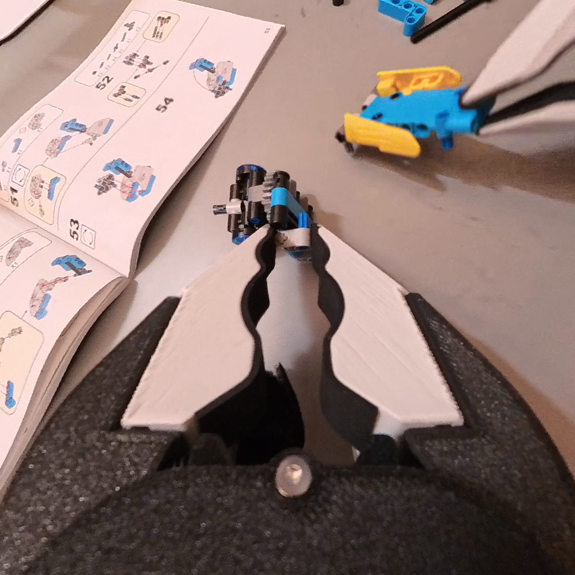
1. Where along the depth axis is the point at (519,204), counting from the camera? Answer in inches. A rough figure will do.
The depth is 6 inches.
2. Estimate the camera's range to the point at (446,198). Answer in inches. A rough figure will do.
Looks like 6 inches.
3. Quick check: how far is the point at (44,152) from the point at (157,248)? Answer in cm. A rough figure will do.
That's roughly 10 centimeters.
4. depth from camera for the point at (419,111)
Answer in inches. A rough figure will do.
5 inches, roughly.
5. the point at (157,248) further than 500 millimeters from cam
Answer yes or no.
No
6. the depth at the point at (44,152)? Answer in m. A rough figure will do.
0.20 meters, roughly.
